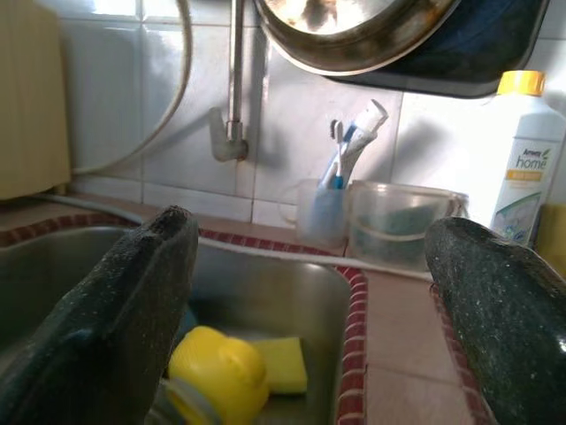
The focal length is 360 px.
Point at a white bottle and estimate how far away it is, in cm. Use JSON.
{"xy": [525, 130], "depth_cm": 34.0}
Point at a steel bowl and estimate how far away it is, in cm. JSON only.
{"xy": [331, 37], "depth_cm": 38.8}
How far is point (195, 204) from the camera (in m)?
0.55
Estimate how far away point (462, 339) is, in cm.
8.4
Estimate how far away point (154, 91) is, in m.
0.53
